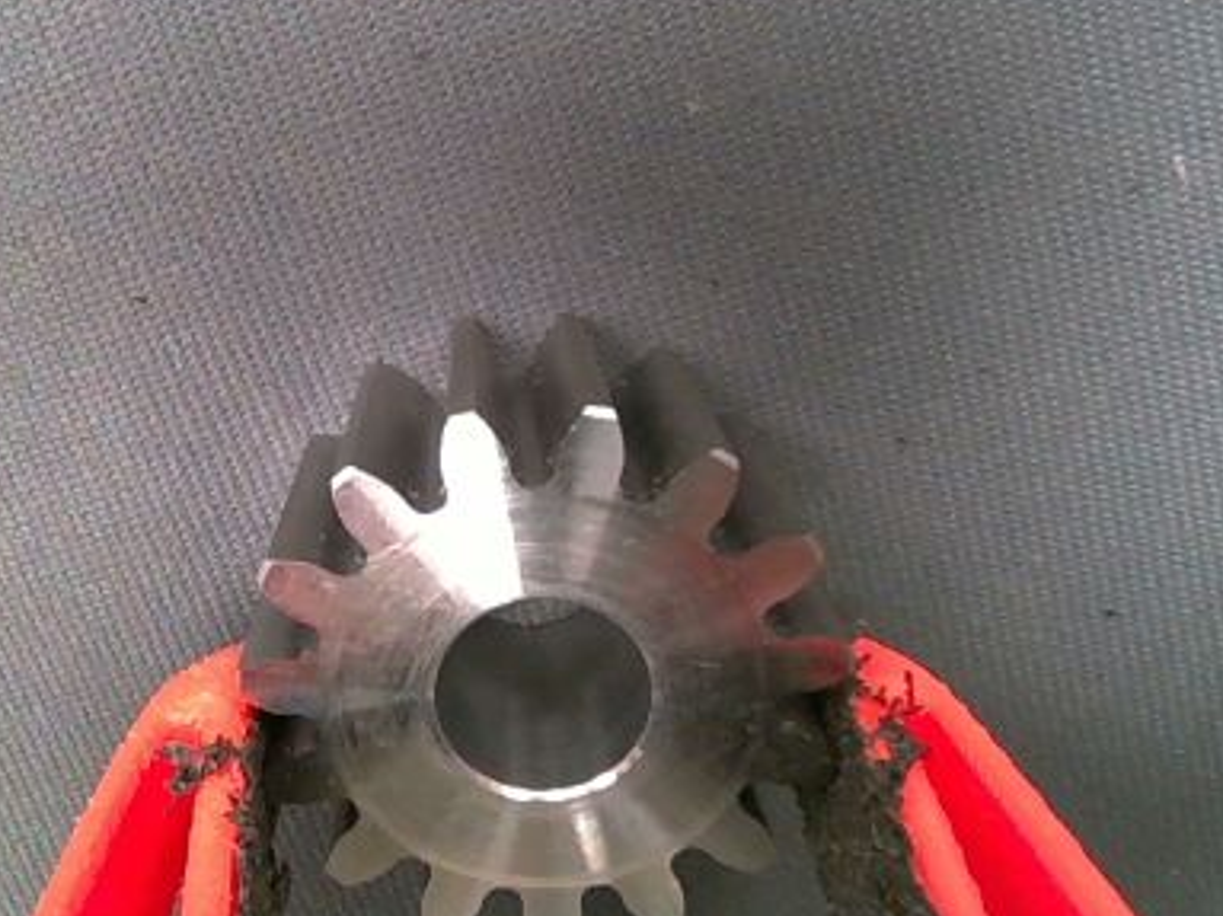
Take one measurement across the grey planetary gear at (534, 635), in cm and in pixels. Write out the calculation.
True size ≈ 3.6 cm
Opposite edges: (280, 528), (765, 733)
Size in pixels = √((765 − 280)² + (733 − 528)²) = 527 px
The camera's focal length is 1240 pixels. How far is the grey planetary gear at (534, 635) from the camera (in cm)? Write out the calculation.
Distance = focal length × true size ÷ size in pixels = 1240 × 3.6 ÷ 527 = 8.5 cm
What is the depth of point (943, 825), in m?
0.07
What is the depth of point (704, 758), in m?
0.08
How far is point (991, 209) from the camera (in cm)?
9.5
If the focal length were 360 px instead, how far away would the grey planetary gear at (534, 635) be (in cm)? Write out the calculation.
Distance = focal length × true size ÷ size in pixels = 360 × 3.6 ÷ 527 = 2.5 cm
